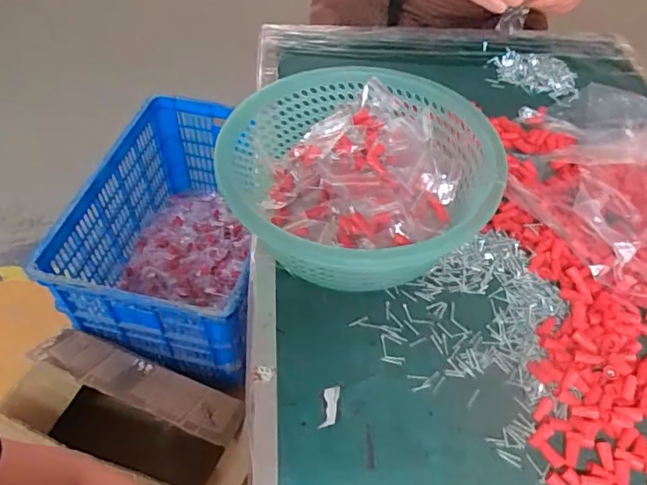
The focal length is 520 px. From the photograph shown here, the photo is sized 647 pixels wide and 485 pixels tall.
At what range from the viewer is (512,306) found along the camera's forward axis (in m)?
0.53

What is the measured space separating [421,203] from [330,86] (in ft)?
0.57

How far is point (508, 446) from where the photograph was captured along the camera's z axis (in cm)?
44.2

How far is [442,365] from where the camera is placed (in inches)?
19.13

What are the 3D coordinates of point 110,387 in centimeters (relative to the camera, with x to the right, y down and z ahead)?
(-41.8, 28.4, 101.4)

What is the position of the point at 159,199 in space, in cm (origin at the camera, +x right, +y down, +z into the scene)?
(-50.6, -13.3, 160.1)

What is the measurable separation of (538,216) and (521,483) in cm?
28.6

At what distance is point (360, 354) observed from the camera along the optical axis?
494 mm

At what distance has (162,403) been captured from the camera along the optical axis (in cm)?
101.7

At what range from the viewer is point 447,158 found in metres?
0.58

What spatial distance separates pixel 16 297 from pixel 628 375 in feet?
4.95

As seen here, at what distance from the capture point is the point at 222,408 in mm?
1039

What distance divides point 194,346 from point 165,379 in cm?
9.8

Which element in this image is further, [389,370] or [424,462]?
[389,370]

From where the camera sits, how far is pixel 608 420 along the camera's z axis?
45.3 centimetres

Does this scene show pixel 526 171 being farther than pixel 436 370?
Yes

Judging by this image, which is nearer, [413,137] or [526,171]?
[413,137]

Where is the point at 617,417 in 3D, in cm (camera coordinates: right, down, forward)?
(25.8, 15.4, 45.5)

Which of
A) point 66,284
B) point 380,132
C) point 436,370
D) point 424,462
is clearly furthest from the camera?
point 66,284

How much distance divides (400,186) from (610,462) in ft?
1.03

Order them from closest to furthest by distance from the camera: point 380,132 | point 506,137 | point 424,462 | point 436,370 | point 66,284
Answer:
point 424,462 < point 436,370 < point 380,132 < point 506,137 < point 66,284

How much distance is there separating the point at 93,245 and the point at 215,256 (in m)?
0.31

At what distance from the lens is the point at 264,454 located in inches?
16.74
